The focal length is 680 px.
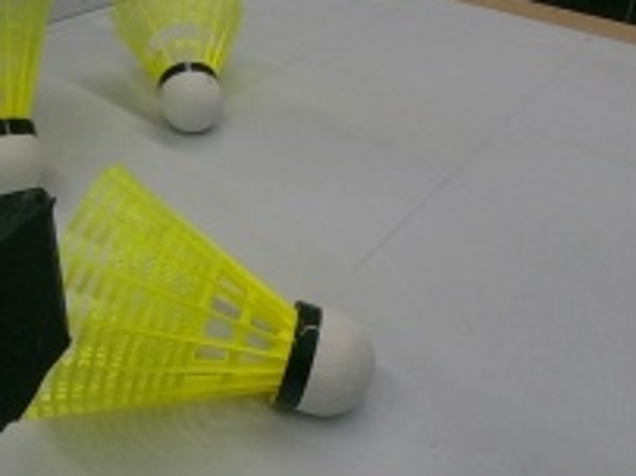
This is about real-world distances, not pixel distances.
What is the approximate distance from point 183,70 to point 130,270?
0.153 meters

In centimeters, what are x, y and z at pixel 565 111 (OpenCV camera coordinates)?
(12.3, -6.3, 33.0)

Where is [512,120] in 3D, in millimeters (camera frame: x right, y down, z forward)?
(93, -56, 319)

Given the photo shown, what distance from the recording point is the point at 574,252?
0.795 feet

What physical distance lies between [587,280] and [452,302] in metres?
0.050

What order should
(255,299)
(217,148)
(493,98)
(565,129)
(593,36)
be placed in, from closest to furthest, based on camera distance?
(255,299), (217,148), (565,129), (493,98), (593,36)

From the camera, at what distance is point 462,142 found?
30.1cm

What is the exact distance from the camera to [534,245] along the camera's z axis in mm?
245

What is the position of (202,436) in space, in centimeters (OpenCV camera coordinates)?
(-2.9, 5.0, 17.6)

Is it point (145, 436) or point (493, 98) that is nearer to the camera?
point (145, 436)

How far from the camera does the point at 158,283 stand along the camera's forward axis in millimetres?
156

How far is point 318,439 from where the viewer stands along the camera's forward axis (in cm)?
17.7

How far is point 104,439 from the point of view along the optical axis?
174 millimetres

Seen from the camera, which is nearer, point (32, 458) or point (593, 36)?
point (32, 458)

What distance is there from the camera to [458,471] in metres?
0.172

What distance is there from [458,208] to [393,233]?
0.032 m

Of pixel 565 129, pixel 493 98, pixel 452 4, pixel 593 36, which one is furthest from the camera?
pixel 452 4

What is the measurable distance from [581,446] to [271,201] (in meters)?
0.136

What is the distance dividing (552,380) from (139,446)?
11.4 centimetres

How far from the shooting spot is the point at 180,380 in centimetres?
16.4

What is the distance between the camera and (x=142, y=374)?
0.528ft

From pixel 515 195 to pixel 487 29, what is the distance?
18.5 cm

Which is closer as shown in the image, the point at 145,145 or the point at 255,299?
the point at 255,299
